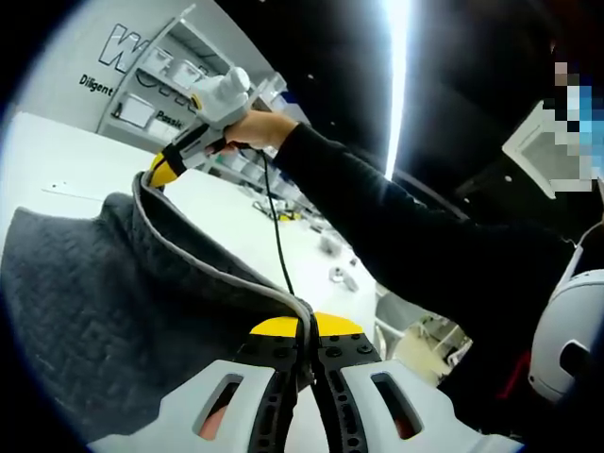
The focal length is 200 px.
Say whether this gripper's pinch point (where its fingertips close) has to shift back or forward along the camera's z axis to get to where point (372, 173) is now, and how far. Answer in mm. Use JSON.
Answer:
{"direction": "forward", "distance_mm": 136}

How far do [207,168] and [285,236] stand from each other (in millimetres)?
2023

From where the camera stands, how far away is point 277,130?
0.278 m

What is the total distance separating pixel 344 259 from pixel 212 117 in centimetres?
112.7

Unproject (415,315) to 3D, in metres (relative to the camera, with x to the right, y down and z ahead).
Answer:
(0.553, 0.450, 0.827)

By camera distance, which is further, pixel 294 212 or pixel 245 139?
pixel 294 212

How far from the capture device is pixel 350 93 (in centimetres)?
267.7

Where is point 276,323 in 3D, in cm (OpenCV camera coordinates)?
(-1.5, 5.0, 9.4)

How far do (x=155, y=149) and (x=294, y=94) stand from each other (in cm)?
290.3

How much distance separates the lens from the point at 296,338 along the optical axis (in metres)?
0.082

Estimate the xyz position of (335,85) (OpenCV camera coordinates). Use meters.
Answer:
(0.482, -2.270, 2.641)

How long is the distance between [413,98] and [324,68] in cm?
137.3

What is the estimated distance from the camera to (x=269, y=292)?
0.118 m

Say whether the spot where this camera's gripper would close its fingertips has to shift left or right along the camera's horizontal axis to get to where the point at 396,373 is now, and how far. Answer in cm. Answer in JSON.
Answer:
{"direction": "right", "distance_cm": 3.4}

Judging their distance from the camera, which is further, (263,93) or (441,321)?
(441,321)

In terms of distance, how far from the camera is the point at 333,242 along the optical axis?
1076 millimetres

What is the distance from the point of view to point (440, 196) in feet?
12.628

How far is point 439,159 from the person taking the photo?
279.6 centimetres

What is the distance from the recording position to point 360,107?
293.5 centimetres

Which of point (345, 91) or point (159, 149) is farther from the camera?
point (345, 91)

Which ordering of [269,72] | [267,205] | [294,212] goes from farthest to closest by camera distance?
[269,72] > [294,212] > [267,205]

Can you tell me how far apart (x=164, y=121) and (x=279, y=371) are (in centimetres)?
293.5

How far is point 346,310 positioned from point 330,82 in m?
3.293

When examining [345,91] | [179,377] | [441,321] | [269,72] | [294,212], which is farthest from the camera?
[441,321]

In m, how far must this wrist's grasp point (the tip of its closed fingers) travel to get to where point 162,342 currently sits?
0.168

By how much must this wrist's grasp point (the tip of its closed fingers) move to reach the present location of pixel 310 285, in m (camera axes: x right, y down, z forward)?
(0.018, 0.119, 0.432)

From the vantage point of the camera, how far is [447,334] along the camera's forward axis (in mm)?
2978
